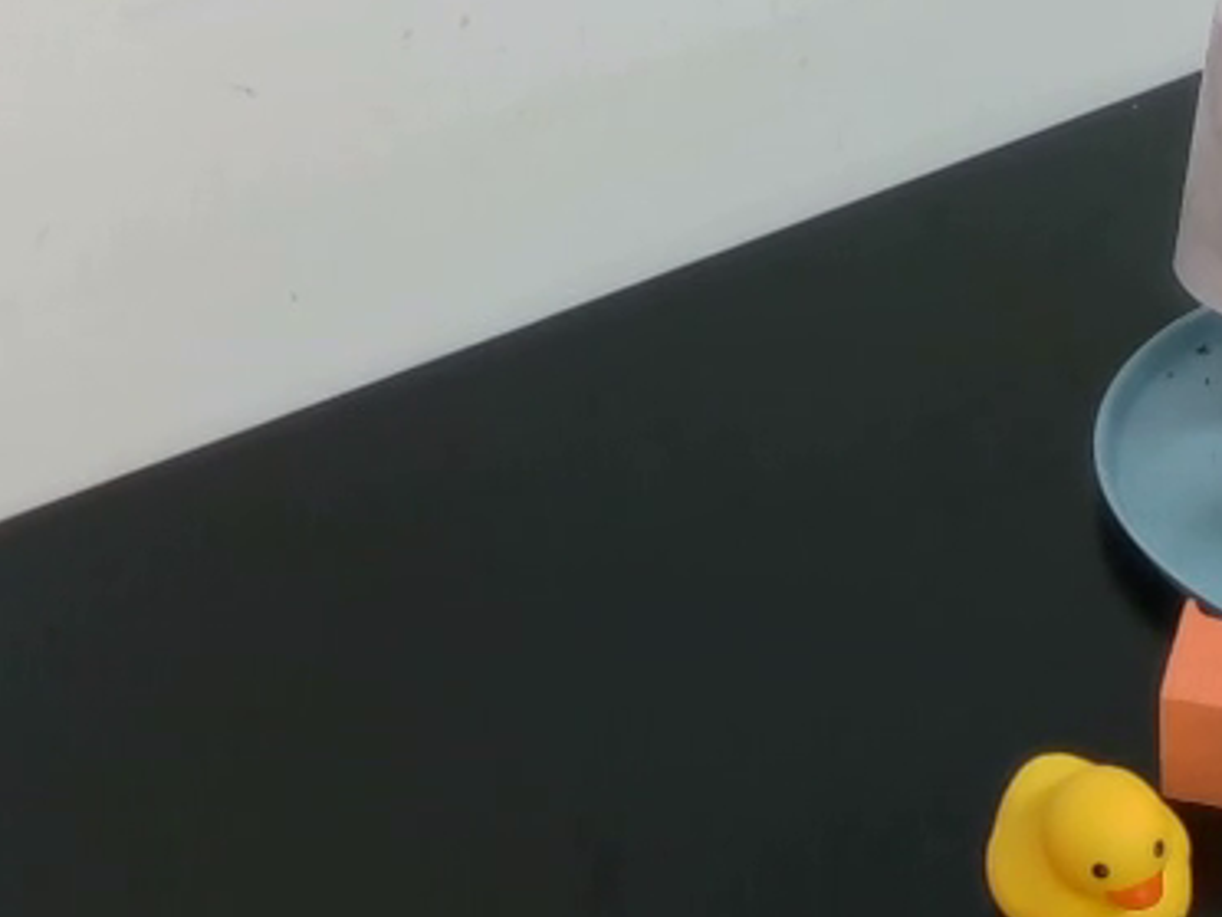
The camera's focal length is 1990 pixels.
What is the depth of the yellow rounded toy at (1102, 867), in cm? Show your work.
Real span ≈ 4.5 cm
Edge pixels: (992, 830), (1191, 897)
Span in the image = √((1191 - 992)² + (897 - 830)²) = 210 px
Depth = focal length × real span / span in the image = 1990 × 4.5 / 210 = 42.6 cm
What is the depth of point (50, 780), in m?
0.500
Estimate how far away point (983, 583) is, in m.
0.537
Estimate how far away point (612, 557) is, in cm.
55.8
